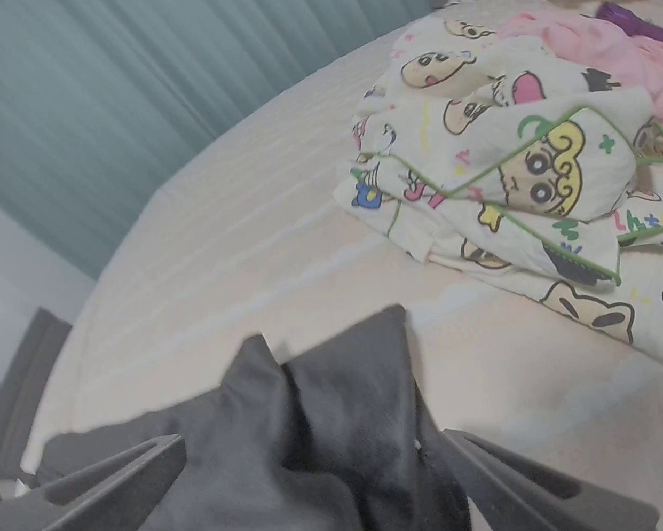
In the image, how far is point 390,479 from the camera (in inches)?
3.73

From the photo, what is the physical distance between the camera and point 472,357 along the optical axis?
0.408 ft

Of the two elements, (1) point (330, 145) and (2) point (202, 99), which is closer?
(1) point (330, 145)

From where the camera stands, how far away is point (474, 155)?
0.14 m

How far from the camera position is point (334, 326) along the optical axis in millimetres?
178

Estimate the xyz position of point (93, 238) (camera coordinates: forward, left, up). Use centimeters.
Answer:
(171.3, 183.9, 26.7)

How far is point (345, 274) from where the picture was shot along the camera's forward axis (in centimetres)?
20.4

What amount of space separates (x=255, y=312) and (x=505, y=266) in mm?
185

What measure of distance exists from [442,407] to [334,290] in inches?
4.25

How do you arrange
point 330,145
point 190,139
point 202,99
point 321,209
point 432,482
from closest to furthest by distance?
1. point 432,482
2. point 321,209
3. point 330,145
4. point 202,99
5. point 190,139

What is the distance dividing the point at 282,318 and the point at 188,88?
5.184 feet

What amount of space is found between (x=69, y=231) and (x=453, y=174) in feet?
8.40

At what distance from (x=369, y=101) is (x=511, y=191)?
0.552ft

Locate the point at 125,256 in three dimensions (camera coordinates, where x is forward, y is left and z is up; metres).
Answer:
(0.697, 0.612, 0.042)

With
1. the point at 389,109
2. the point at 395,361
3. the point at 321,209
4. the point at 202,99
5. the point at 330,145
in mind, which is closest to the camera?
the point at 395,361

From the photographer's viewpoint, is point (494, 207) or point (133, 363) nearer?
point (494, 207)

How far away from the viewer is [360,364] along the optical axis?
132 mm

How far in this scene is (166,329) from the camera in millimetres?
289

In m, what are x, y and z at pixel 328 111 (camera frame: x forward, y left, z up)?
(0.495, 0.002, 0.289)

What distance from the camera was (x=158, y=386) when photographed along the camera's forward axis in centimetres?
22.9

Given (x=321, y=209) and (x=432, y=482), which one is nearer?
(x=432, y=482)

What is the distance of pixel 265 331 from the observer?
205mm

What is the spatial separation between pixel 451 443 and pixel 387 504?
0.145ft
